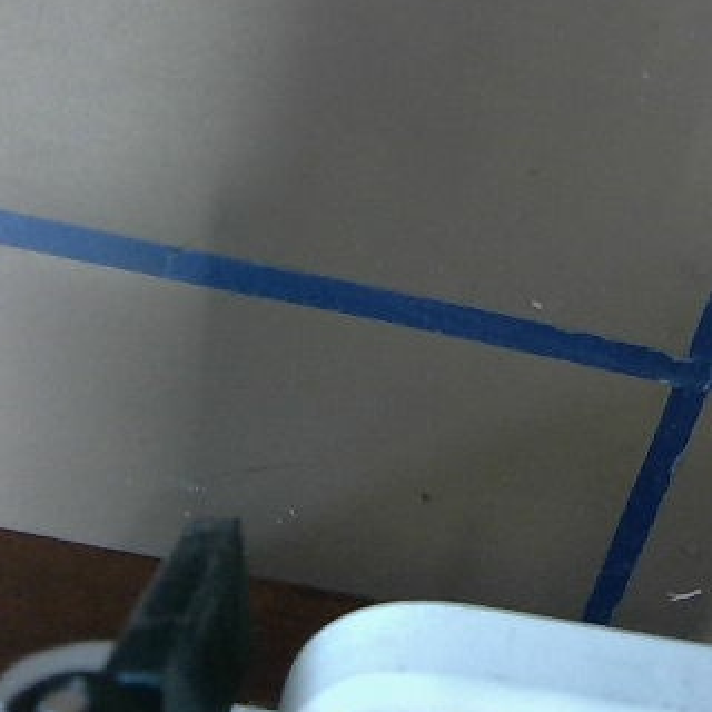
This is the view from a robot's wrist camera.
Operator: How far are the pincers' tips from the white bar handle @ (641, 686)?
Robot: 1.3 inches.
